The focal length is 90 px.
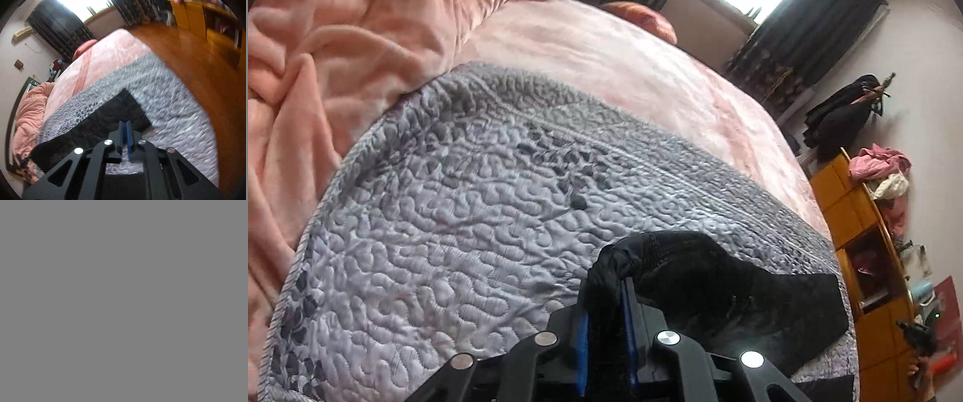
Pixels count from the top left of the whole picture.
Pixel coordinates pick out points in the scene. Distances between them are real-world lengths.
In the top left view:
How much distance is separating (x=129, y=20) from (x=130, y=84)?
2873 mm

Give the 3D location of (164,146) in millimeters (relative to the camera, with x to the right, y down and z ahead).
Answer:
(130, 142, 251)

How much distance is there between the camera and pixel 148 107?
34.5cm

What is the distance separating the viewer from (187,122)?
24.9 cm

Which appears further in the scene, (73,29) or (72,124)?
(73,29)

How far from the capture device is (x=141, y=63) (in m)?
0.478

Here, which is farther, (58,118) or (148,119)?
(58,118)

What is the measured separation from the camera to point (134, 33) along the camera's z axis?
190.7cm

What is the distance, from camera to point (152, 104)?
0.342 metres

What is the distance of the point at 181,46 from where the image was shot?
1055 mm

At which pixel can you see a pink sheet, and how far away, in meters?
(107,52), 0.792 meters

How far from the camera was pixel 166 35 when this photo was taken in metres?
1.344

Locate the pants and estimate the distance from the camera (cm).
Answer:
[107, 117], 39.7 cm

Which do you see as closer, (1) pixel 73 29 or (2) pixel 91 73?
(2) pixel 91 73

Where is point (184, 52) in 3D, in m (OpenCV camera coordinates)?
(0.857, -0.686, 0.992)

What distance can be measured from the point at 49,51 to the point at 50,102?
247.7 centimetres

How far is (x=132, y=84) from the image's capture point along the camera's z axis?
0.437 m

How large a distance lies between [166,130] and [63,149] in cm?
59.0

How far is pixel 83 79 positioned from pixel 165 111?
696mm
